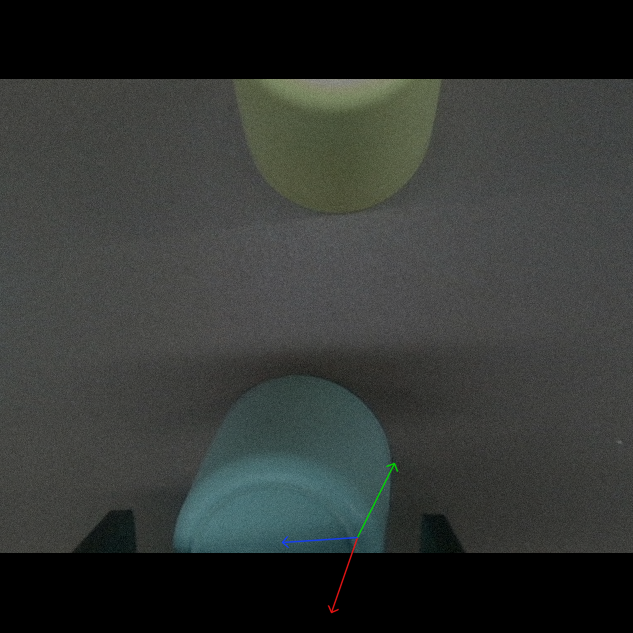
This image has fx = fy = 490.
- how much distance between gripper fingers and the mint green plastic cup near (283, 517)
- 2in
